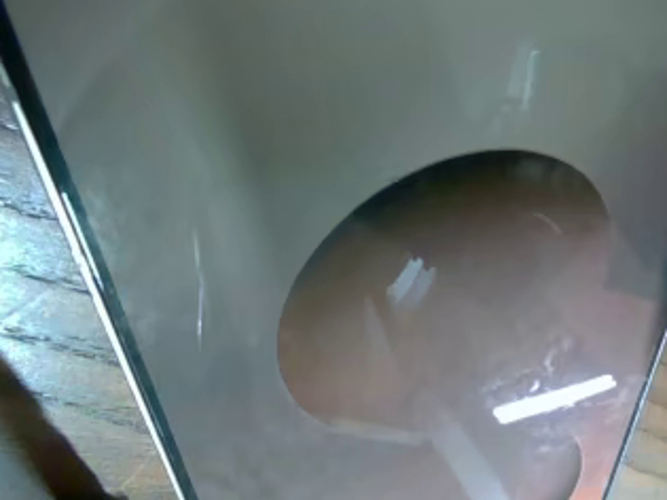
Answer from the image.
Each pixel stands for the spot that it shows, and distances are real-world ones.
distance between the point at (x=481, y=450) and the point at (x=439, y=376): 1.0 in
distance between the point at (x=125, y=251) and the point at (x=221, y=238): 0.4 in
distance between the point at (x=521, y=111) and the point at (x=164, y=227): 1.5 in
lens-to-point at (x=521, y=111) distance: 2.9 in
